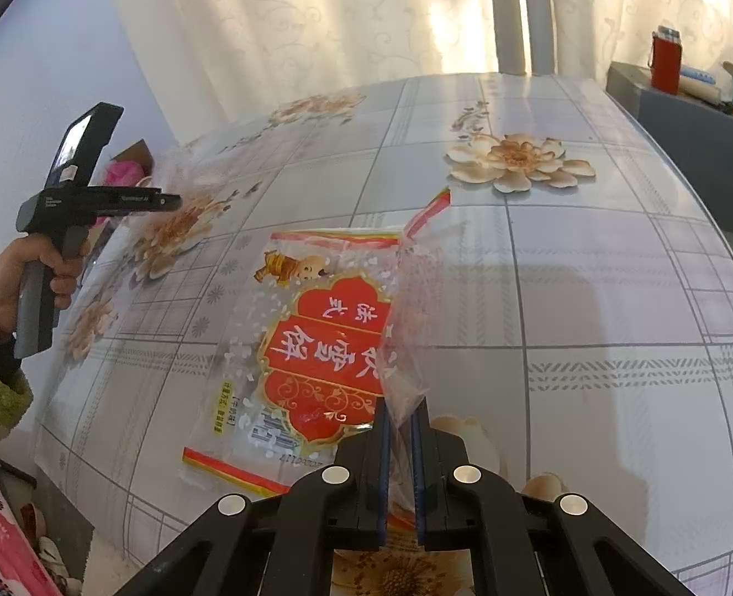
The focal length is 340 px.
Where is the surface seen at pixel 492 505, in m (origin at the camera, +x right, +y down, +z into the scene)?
(0.026, 0.044, 0.060)

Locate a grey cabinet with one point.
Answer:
(700,140)

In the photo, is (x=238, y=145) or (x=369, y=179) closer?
(x=369, y=179)

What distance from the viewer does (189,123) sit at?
100.4cm

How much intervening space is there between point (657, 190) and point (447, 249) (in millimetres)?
169

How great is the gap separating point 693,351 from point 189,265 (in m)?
0.323

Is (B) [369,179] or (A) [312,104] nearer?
(B) [369,179]

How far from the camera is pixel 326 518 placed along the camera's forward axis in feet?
0.200

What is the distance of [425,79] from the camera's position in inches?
15.16

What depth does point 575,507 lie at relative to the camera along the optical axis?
54mm

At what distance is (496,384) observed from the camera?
0.122m

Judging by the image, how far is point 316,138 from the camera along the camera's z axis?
0.331m

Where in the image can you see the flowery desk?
[645,323]

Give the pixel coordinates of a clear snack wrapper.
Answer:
(308,350)

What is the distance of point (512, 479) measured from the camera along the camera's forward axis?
3.81 inches

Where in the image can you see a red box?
(664, 66)

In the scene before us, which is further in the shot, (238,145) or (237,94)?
(237,94)

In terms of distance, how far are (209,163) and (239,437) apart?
15.36 inches

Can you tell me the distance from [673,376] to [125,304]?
1.221 ft

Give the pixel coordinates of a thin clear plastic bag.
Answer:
[413, 306]

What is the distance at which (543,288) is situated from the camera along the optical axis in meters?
0.145

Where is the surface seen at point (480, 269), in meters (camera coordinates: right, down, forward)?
(0.056, -0.015, 0.162)
